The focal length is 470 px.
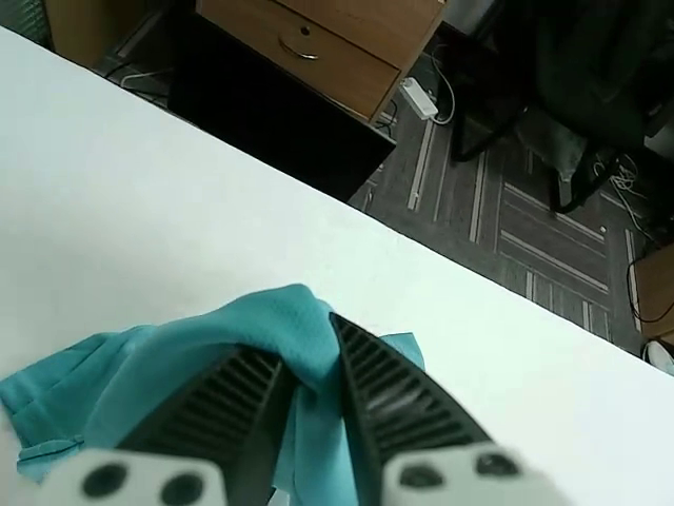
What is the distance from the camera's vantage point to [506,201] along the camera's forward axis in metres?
1.644

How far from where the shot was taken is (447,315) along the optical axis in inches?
17.96

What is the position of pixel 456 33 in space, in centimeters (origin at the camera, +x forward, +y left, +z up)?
(183.0, -41.7, 84.4)

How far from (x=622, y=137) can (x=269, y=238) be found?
1377 millimetres

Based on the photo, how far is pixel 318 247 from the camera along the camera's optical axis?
0.438 m

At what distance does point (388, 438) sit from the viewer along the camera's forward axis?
0.088 m

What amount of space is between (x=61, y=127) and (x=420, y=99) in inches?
56.63

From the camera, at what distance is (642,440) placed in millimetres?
475

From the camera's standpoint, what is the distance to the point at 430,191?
1522mm

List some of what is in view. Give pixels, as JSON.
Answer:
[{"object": "teal shirt", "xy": [157, 358]}]

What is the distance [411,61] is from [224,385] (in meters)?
1.121

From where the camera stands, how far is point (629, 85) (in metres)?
1.533

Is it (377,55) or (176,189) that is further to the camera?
(377,55)

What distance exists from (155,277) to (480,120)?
5.313ft

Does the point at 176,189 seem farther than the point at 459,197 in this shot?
No

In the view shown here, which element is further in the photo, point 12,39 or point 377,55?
point 377,55

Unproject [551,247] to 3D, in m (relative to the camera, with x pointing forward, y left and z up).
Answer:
(1.622, -0.693, 0.021)

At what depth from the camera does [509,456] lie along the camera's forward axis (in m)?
0.078
